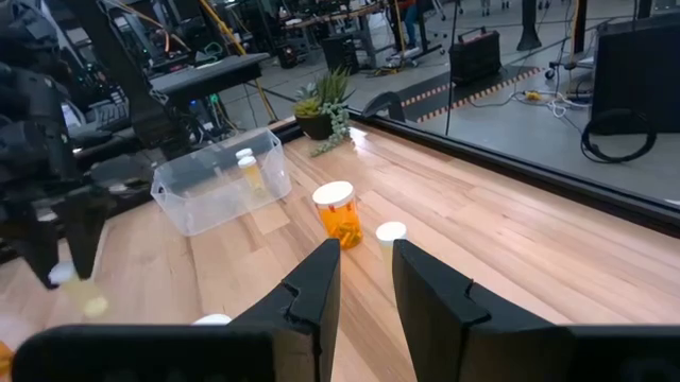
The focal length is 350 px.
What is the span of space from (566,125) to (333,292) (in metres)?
2.713

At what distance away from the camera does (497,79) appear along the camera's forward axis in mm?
3381

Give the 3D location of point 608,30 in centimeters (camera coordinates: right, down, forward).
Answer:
(144.0, -87.4, 181.8)

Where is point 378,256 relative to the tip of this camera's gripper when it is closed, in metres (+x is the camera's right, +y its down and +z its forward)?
(0.033, 0.049, 0.263)

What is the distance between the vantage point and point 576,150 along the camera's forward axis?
6.549 feet

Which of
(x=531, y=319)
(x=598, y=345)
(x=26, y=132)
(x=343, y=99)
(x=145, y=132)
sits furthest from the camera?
(x=343, y=99)

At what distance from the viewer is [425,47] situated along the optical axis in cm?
431.0

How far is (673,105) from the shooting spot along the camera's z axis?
1.725 metres

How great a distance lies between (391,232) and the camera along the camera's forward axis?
11.93 inches

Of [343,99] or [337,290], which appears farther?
[343,99]

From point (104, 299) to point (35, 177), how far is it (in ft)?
0.648

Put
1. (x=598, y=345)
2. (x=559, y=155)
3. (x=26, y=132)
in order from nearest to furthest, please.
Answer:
(x=598, y=345), (x=26, y=132), (x=559, y=155)

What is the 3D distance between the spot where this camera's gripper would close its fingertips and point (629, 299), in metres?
0.267

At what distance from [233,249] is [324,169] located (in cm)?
21.8

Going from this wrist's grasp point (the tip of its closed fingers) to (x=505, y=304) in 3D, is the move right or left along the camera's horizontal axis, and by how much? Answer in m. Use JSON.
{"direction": "right", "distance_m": 0.021}

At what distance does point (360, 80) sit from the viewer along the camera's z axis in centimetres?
456.2

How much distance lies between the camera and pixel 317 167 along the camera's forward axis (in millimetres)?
613

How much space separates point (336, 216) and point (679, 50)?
2167 millimetres

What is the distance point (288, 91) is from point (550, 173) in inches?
151.18

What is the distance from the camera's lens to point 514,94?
2.920 meters

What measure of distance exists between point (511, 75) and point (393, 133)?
130.01 inches

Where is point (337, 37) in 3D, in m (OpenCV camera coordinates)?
(-0.014, -1.989, 4.363)

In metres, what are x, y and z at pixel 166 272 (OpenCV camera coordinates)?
(-0.227, 0.104, 0.452)

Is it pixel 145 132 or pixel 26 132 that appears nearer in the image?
pixel 26 132

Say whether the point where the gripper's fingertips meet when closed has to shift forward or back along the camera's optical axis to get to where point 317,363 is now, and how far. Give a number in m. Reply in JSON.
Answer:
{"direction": "back", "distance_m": 0.049}

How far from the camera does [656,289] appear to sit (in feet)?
0.859

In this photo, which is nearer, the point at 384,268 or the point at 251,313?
the point at 251,313
